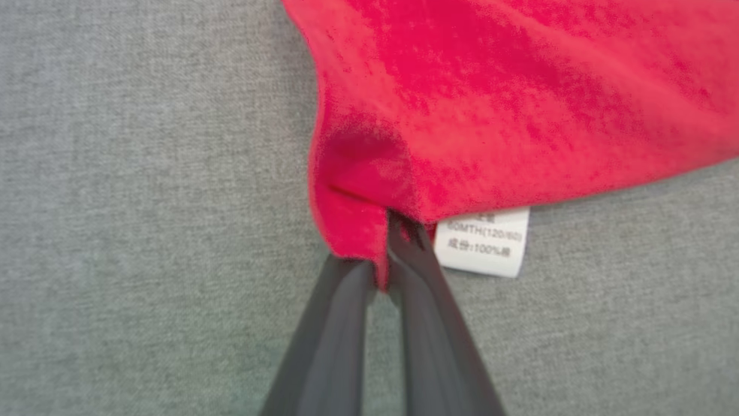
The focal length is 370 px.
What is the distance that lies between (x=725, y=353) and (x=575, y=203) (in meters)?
0.071

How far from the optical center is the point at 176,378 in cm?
9.8

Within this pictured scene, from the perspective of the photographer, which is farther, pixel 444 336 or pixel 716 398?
pixel 716 398

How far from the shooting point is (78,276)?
0.097 m

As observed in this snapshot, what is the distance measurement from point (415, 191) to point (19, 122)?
4.65 inches

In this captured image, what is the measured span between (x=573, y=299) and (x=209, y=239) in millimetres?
109

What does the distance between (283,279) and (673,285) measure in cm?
12.4

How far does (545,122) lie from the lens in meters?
0.109

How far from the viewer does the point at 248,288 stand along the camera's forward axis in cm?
10.2

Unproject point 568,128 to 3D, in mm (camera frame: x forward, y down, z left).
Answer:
(109, -24, -61)

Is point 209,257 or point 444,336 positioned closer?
point 444,336

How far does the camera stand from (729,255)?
12.2 centimetres

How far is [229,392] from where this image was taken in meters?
0.100

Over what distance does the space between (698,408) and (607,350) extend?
3.7 centimetres

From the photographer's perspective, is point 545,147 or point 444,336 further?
point 545,147

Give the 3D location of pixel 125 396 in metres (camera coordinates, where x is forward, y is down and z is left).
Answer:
(0.096, 0.049, 0.063)

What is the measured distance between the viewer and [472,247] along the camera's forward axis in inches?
4.22

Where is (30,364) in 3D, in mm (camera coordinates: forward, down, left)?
(94, 41, 88)

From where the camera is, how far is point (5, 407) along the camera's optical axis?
0.302 feet

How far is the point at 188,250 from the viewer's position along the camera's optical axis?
10.1 centimetres

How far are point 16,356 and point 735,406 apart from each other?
21.4 cm
